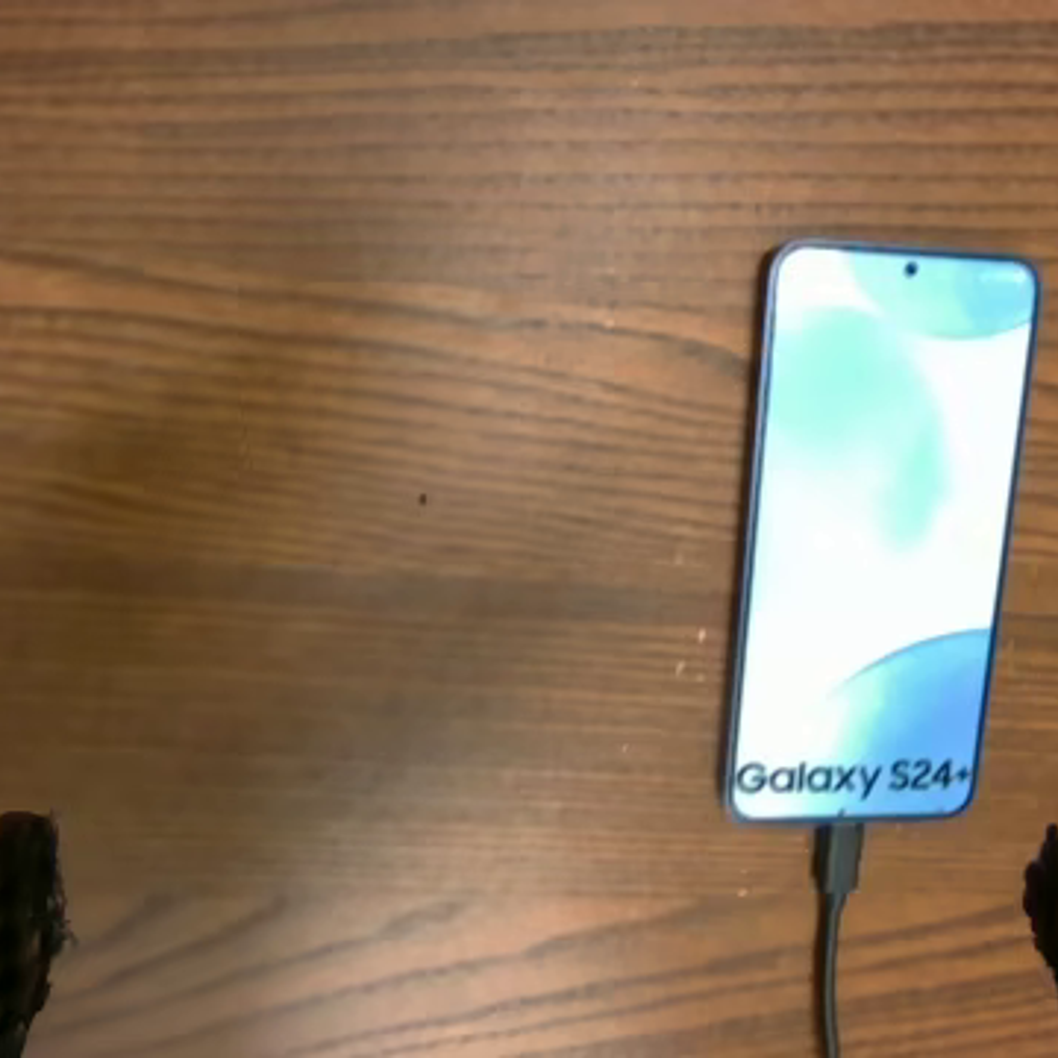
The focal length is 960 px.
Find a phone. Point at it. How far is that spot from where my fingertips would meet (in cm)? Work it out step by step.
Where the fingertips would meet: pixel (513, 868), depth ≈ 9.5 cm
Phone: pixel (903, 324), depth ≈ 24.7 cm
Ahead = object depth - fingertip depth = 24.7 - 9.5 = 15.2 cm
Right of the fingertips ≈ 10.0 cm
Down from the fingertips ≈ -8.7 cm
Total distance = √(ahead² + right² + down²) = √(15.2² + 10.0² + (-8.7)²) = 20.2 cm
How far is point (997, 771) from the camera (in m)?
0.285
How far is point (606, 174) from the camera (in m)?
0.238
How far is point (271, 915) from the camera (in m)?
0.259
